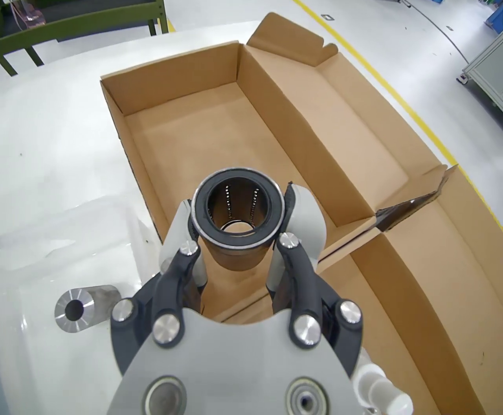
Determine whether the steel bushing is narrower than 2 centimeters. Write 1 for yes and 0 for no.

0

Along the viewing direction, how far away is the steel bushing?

16.3 centimeters

